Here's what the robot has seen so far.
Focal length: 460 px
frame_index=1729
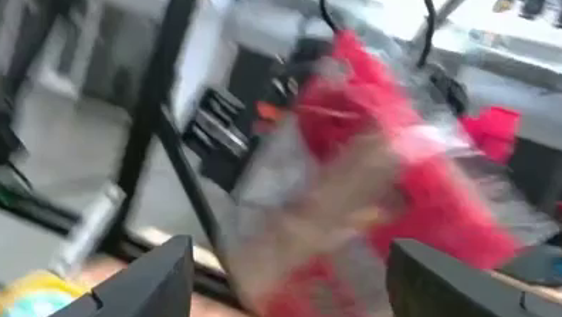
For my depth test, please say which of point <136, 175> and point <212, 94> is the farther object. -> point <136, 175>
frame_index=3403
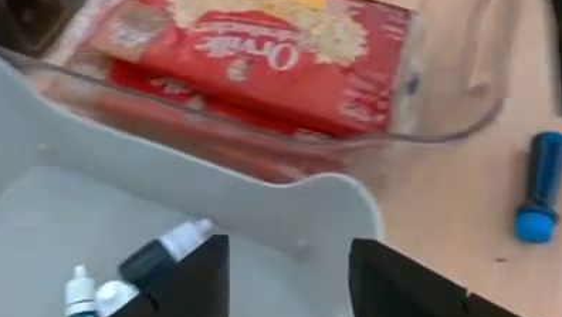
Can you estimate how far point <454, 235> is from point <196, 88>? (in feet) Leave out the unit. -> 0.5
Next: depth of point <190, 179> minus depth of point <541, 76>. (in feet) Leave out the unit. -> -0.3
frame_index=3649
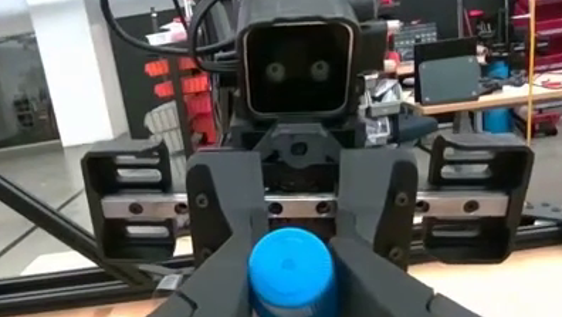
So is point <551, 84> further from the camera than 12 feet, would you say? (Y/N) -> N
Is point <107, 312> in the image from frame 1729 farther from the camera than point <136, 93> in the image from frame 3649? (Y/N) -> N
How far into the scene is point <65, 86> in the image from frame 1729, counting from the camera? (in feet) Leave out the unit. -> 16.3
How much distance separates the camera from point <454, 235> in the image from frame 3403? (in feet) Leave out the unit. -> 0.8
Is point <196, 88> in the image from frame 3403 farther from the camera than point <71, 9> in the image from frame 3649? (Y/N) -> N
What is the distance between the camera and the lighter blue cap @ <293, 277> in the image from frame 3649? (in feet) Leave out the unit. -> 0.3
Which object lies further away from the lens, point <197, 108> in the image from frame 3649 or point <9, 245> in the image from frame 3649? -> point <9, 245> in the image from frame 3649
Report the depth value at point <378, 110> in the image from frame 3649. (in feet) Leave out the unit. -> 6.7
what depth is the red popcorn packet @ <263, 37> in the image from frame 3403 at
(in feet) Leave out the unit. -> 0.8
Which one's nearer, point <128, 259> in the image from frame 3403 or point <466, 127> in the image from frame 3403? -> point <128, 259> in the image from frame 3403
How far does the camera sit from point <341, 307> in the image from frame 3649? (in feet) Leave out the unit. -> 0.3
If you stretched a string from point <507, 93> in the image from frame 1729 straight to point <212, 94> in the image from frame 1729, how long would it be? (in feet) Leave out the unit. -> 15.7
